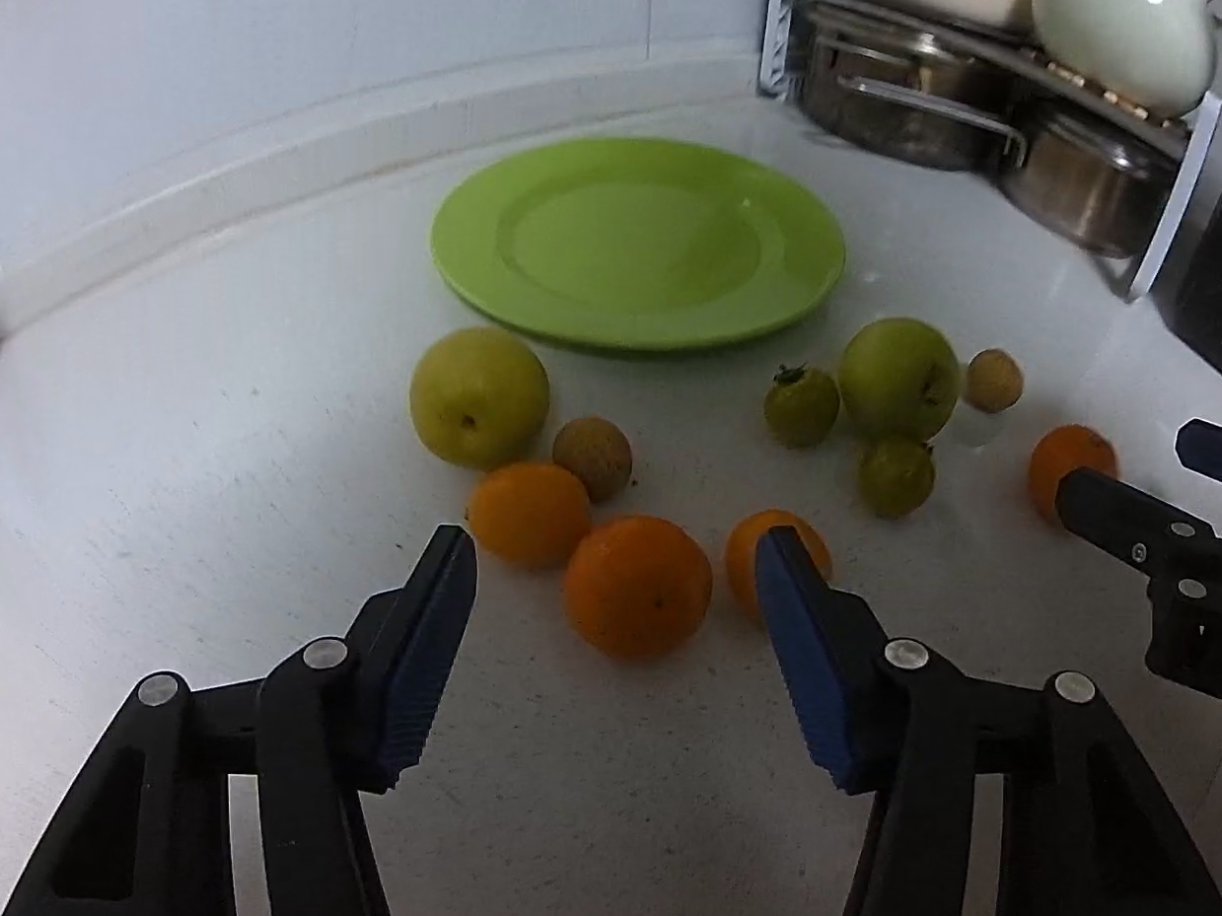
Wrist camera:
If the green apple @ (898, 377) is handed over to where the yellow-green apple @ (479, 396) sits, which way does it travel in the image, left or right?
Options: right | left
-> left
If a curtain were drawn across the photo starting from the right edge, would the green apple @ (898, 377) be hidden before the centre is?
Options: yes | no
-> yes
